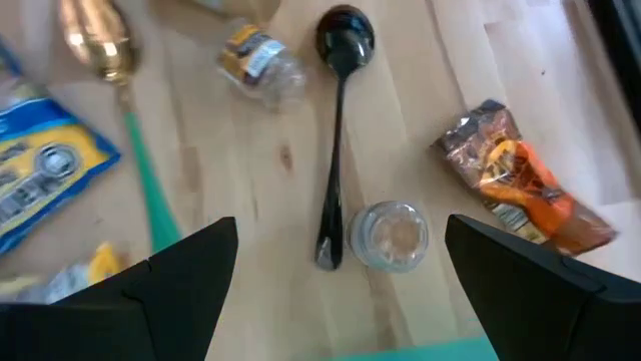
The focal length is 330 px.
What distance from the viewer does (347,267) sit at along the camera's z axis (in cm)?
22.5

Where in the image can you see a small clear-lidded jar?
(390, 236)

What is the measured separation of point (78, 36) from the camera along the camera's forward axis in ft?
0.714

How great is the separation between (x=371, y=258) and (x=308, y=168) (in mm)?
83

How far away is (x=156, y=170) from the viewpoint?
0.227m

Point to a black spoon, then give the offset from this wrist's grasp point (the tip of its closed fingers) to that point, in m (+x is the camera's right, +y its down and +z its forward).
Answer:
(339, 40), offset (0.004, -0.119, 0.129)

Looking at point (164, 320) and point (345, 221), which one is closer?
point (164, 320)

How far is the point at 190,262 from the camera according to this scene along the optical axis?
0.075 metres

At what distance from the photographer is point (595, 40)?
0.270m

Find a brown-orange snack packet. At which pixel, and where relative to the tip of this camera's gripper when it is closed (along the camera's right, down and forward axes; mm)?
(521,186), offset (126, -13, 109)

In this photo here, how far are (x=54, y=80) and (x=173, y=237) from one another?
0.474 feet

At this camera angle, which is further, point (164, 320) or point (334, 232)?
point (334, 232)

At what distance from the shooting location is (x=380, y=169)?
239 mm

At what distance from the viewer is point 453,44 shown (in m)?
0.261

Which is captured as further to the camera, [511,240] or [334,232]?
[334,232]

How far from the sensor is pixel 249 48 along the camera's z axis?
0.666ft

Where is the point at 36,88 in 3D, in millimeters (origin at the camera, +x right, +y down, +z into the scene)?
(-178, -56, 203)

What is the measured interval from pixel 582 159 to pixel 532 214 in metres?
0.082

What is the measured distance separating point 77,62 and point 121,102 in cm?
4.6

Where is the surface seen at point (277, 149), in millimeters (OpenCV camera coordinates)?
(-30, -20, 236)
